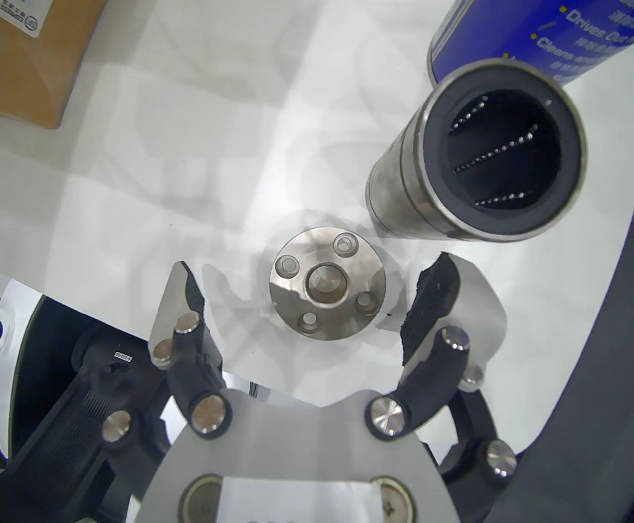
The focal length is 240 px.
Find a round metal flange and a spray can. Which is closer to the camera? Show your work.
Round metal flange: pixel (327, 277), depth: about 11.9 cm
Spray can: pixel (513, 35), depth: about 7.4 cm
Comparison: 7.4 < 11.9
Closer: spray can
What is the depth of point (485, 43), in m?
0.085
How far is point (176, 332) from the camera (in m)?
0.080
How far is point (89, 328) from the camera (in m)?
0.516
